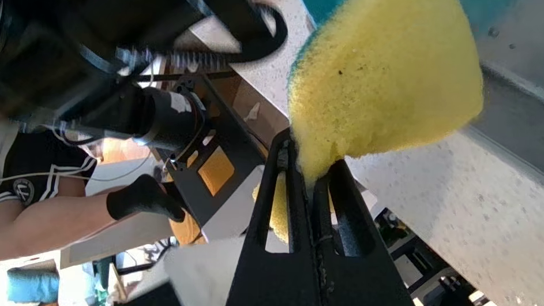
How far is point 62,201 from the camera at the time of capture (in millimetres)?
1054

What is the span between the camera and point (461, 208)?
29.9cm

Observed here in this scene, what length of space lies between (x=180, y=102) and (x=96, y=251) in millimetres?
1253

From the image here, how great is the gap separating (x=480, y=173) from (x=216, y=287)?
0.710 ft

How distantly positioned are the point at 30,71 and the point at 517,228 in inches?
12.70

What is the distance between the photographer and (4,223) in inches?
40.98

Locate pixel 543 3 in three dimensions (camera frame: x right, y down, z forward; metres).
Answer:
(0.301, -0.166, 0.413)

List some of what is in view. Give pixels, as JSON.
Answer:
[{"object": "sponge", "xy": [387, 64]}]

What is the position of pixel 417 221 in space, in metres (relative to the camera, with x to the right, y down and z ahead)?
(0.128, 0.060, 0.329)

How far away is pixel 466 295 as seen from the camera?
998mm

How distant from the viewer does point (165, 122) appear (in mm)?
514

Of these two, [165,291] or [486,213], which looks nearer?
[165,291]

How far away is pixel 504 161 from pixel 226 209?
1.131 feet

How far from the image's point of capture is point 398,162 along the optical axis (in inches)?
13.15

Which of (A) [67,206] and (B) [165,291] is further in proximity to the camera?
(A) [67,206]

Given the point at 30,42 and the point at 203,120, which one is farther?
the point at 203,120

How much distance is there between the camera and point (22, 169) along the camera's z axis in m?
1.151

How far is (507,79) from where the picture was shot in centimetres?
44.1
